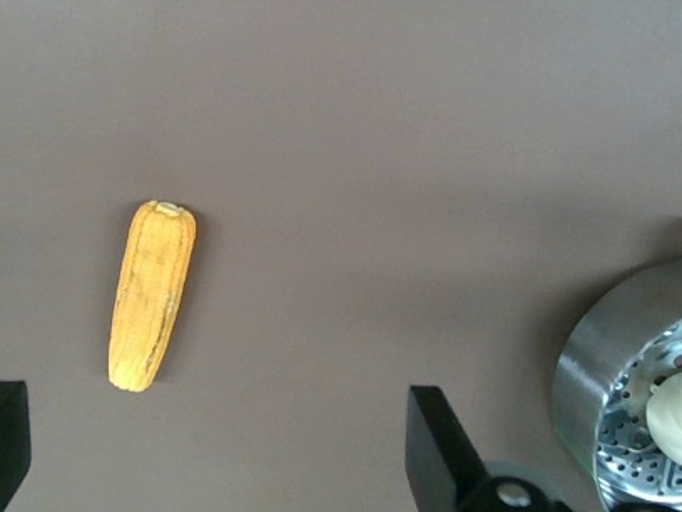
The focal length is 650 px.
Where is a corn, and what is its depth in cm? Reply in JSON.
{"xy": [159, 243], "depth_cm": 48.0}
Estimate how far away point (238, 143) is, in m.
0.51
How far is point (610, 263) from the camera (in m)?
0.52
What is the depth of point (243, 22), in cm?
49.0
